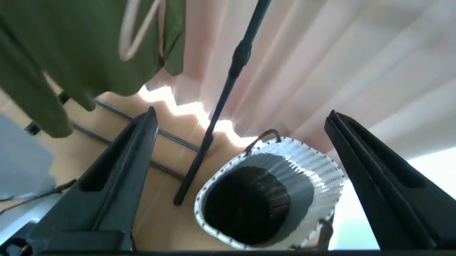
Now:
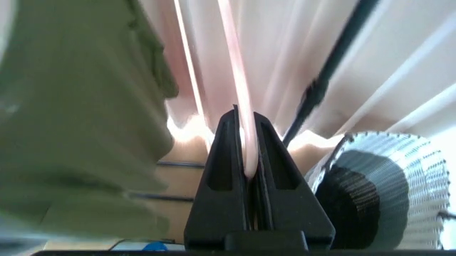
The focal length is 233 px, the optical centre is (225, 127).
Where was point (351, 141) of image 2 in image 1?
[278, 141]
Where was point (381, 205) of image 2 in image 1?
[288, 216]
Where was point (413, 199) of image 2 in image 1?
[310, 212]
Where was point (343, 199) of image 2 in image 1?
[261, 203]
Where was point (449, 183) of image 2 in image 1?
[337, 201]
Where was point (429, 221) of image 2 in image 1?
[310, 227]
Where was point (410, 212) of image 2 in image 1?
[302, 222]
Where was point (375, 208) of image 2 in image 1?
[282, 218]
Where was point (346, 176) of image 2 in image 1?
[271, 184]
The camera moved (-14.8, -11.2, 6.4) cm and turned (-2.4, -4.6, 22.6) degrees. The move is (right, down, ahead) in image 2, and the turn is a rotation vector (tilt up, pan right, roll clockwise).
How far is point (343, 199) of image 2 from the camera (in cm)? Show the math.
Same point in image 1: (261, 203)
Lens distortion: small
Corrected for the turn = (261, 203) rotated by (2.4, 4.6, -22.6) degrees = (304, 171)
Parallax in x = 304 − 343 = -39 px
Pixels from centre = 304 − 225 = 79 px
Depth = (focal length × move right − pixels from centre × move ahead) / parallax = (233 × (-14.8) − 79 × 6.4) / (-39) = (-3448.4 − 505.6) / (-39) = -3954 / (-39) = 101.4 cm
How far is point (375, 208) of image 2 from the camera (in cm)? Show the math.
Same point in image 1: (282, 218)
Lens distortion: small
Corrected for the turn = (282, 218) rotated by (2.4, 4.6, -22.6) degrees = (330, 177)
Parallax in x = 330 − 375 = -45 px
Pixels from centre = 330 − 225 = 105 px
Depth = (focal length × move right − pixels from centre × move ahead) / parallax = (233 × (-14.8) − 105 × 6.4) / (-45) = (-3448.4 − 672) / (-45) = -4120.4 / (-45) = 91.6 cm
